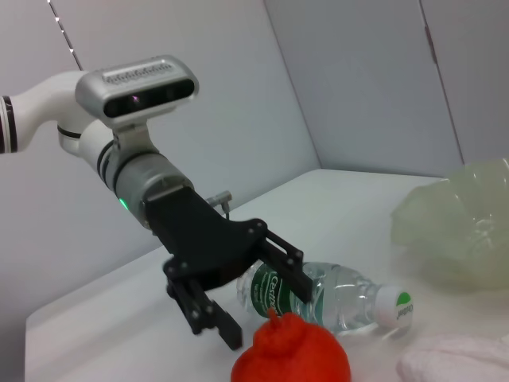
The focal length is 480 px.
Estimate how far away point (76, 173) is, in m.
0.832
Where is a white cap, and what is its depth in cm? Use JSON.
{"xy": [393, 302], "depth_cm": 37.6}
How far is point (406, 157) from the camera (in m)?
0.751
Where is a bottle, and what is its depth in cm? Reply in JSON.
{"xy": [347, 302], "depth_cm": 40.2}
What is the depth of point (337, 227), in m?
0.670
